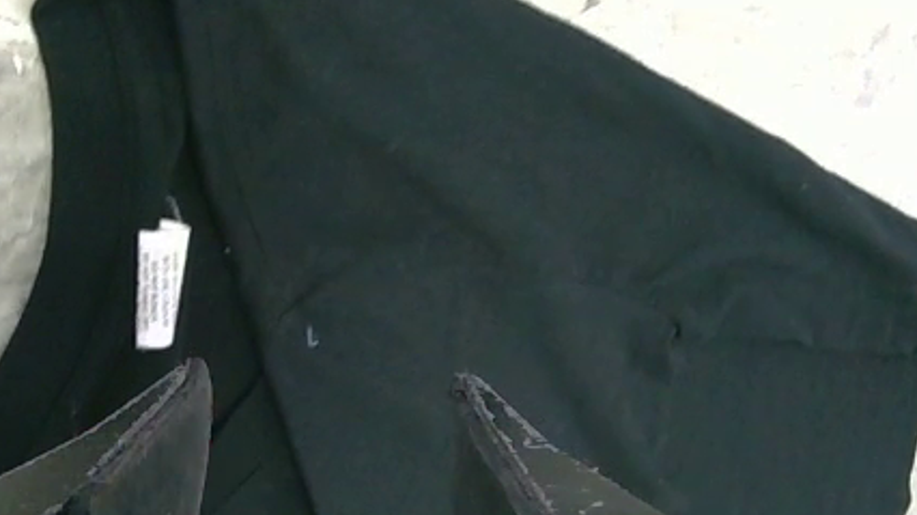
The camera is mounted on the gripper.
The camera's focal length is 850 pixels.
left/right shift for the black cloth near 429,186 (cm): right: 2.8
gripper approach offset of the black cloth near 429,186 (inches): 5.1
